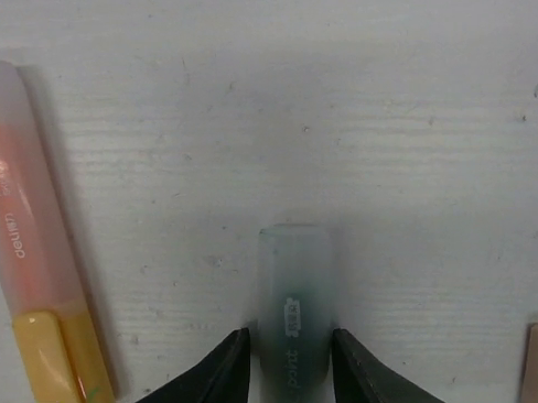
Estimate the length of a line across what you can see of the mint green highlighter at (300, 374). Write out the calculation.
Real span ≈ 2.1 cm
Endpoints: (262, 374), (326, 374)
Apparent span = 326 - 262 = 64 px
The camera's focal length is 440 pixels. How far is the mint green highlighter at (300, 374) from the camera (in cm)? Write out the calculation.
Distance = focal length · real span / apparent span = 440 · 2.1 / 64 = 14.4 cm
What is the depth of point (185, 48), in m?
0.126
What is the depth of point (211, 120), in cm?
13.1
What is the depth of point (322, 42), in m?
0.125
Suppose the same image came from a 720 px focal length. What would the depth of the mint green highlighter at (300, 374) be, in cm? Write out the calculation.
Distance = focal length · real span / apparent span = 720 · 2.1 / 64 = 23.6 cm
